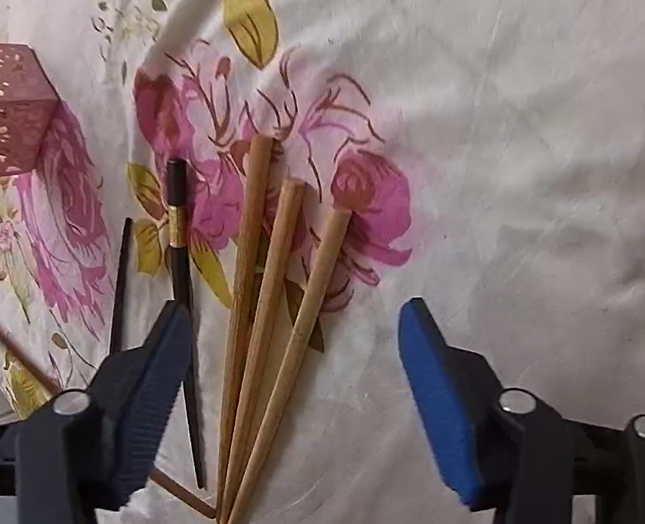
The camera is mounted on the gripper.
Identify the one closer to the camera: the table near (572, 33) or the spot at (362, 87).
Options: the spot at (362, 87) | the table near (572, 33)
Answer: the table near (572, 33)
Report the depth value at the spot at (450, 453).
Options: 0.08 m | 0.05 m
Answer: 0.08 m
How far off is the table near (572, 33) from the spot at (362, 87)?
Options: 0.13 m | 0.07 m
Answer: 0.07 m
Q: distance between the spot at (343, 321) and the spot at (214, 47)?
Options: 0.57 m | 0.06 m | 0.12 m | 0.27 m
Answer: 0.12 m
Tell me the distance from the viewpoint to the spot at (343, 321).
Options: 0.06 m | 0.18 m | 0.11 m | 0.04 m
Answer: 0.18 m
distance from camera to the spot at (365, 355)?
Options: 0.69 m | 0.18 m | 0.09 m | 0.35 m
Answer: 0.18 m
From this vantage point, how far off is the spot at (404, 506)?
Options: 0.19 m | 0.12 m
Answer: 0.19 m
